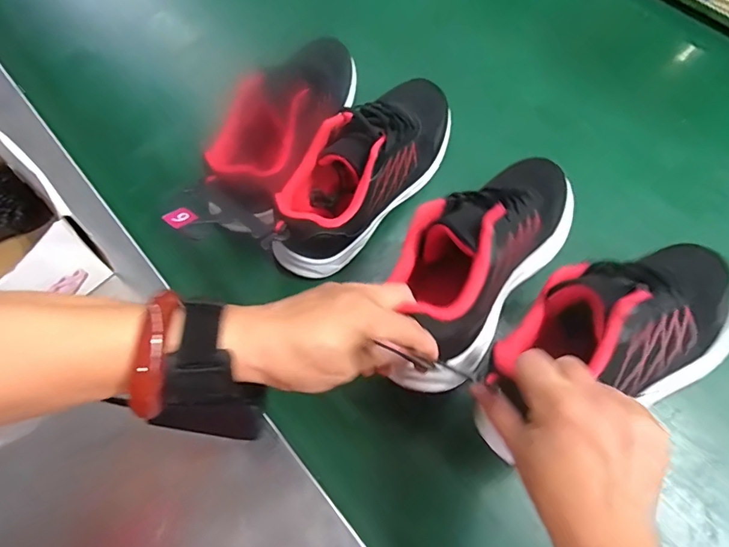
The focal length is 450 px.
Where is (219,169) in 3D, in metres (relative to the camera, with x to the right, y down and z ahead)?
(-0.132, -0.094, 0.412)

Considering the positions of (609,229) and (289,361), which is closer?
(289,361)

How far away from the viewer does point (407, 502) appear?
38.3cm

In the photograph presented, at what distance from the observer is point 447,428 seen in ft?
1.314

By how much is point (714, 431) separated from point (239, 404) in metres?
0.411

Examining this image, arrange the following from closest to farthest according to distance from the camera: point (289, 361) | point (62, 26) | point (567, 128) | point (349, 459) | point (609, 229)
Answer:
point (289, 361)
point (349, 459)
point (609, 229)
point (567, 128)
point (62, 26)

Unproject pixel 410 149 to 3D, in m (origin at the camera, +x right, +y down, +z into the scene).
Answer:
(0.047, -0.127, 0.464)

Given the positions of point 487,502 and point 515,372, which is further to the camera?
point 487,502

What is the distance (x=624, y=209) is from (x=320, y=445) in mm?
394

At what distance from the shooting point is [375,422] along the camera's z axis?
0.408 meters

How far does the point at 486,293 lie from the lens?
0.339 meters

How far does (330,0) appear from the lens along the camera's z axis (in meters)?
0.649

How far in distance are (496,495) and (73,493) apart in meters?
0.331

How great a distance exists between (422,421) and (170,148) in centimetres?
42.8

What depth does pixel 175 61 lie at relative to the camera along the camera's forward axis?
2.002ft

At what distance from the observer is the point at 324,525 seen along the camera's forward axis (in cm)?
33.9

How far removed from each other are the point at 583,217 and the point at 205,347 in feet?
1.322

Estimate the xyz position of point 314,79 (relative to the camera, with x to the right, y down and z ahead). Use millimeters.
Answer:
(-54, -207, 482)

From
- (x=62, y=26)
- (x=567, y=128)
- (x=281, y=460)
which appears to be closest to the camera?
(x=281, y=460)

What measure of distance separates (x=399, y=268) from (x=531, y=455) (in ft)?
0.571

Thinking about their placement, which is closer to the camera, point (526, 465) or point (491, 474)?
point (526, 465)

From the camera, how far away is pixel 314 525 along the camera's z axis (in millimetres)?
339

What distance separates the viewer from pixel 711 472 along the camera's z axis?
0.381 metres
